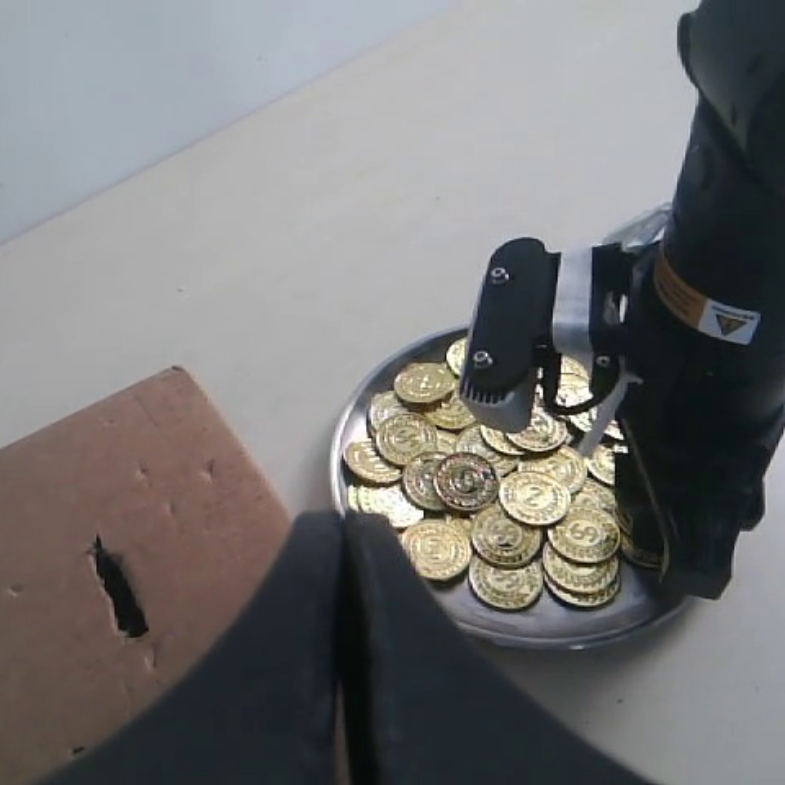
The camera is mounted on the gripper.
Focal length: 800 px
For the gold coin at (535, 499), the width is 0.034m.
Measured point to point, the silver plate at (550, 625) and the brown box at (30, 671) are 0.220m apart.
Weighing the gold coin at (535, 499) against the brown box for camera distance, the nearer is the brown box.
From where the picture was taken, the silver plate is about 0.365m away.
